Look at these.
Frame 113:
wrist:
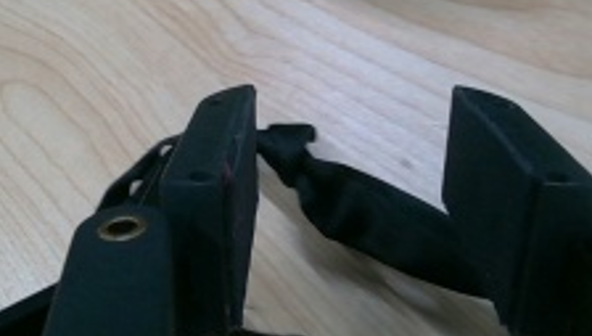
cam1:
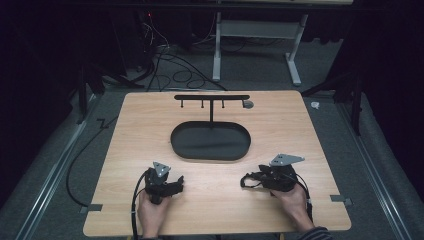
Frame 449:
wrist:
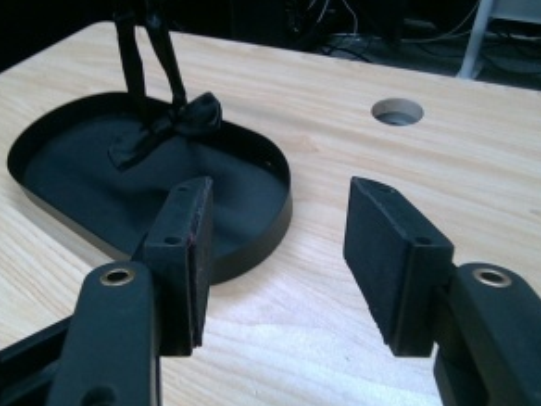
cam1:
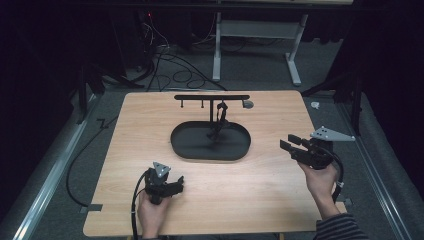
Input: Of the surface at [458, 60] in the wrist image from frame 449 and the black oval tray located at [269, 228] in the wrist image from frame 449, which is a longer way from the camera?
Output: The surface at [458, 60] in the wrist image from frame 449
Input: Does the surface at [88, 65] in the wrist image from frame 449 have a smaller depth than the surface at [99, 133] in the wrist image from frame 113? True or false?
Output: False
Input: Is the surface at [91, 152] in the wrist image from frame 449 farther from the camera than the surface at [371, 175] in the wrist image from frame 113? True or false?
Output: True
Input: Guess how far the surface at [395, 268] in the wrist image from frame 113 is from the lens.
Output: 5.3 in
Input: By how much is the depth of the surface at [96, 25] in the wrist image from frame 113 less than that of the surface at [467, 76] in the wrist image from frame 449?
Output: 54.2 in
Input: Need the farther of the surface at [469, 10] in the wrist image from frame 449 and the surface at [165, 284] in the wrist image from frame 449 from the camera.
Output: The surface at [469, 10] in the wrist image from frame 449
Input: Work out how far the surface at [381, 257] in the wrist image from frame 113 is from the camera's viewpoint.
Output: 5.3 in
